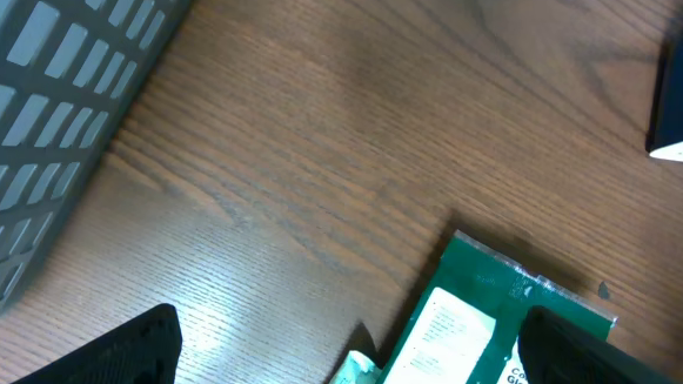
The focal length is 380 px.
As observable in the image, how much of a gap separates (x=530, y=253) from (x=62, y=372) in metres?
0.333

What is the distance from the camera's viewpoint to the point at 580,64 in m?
0.320

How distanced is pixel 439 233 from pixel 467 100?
0.112 metres

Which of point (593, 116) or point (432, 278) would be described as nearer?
point (432, 278)

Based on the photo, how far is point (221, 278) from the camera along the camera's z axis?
0.993 feet

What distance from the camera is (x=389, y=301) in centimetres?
31.4

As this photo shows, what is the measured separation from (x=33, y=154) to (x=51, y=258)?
13.9 centimetres

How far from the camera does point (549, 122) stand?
32.0 centimetres

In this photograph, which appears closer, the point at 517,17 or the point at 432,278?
the point at 432,278

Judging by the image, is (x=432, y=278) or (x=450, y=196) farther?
(x=450, y=196)

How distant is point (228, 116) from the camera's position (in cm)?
29.9

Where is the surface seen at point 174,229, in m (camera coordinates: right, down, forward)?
(-0.130, 0.029, 0.299)

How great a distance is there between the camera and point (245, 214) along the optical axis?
302 mm

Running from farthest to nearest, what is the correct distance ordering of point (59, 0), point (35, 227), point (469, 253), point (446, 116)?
point (446, 116), point (469, 253), point (35, 227), point (59, 0)

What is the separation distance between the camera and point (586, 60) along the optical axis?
32.0 centimetres

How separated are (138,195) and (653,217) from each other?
434 mm

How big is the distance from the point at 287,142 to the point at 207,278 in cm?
12.5

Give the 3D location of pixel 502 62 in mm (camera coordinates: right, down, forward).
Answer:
(134, -108, 315)

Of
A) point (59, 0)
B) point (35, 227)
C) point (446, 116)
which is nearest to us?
point (59, 0)

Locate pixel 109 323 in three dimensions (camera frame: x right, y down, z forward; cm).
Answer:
(-18.0, 10.2, 29.7)

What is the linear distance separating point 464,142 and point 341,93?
0.359ft

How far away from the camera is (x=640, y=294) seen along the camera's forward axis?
1.088 ft

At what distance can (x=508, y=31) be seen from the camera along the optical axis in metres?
0.314
